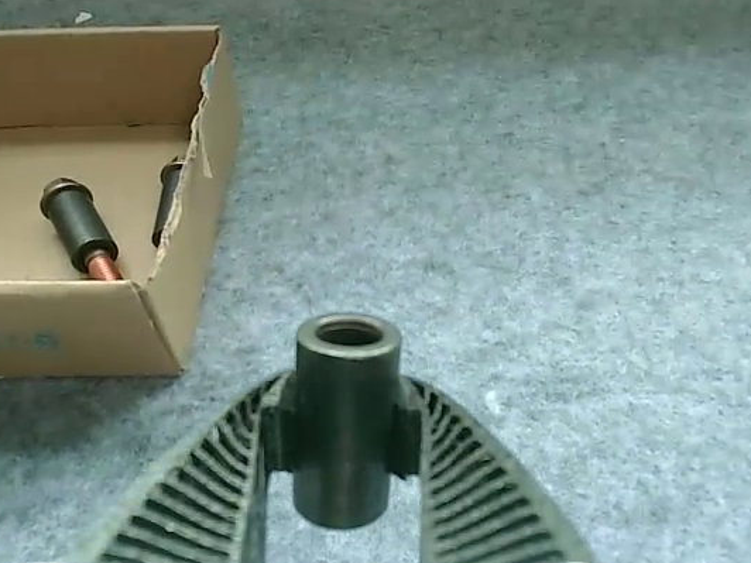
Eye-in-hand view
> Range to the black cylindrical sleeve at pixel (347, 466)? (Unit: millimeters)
About 108 millimeters from the camera.
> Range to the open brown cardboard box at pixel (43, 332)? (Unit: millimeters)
About 208 millimeters from the camera.
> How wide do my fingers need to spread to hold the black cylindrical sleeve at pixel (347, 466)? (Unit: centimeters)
Maybe 1.6 centimeters.
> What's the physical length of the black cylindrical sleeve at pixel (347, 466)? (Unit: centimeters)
around 3.7 centimeters
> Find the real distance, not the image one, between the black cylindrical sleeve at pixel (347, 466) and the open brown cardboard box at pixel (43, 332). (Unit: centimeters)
Looks like 14.6 centimeters.
